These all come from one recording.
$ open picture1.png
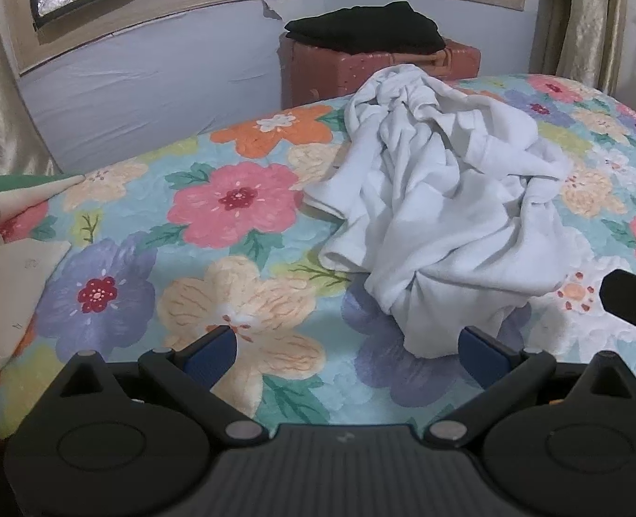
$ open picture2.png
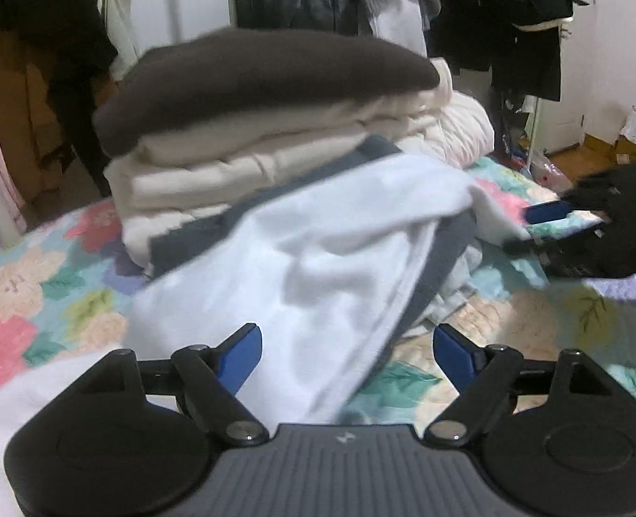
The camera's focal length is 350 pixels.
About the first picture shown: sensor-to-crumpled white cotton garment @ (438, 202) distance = 12.8 inches
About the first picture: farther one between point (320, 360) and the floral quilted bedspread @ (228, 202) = The floral quilted bedspread @ (228, 202)
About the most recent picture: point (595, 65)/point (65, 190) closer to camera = Point (65, 190)
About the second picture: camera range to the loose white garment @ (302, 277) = 8.5 inches
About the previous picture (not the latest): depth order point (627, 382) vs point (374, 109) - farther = Point (374, 109)
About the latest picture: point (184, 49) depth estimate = 11.2 inches
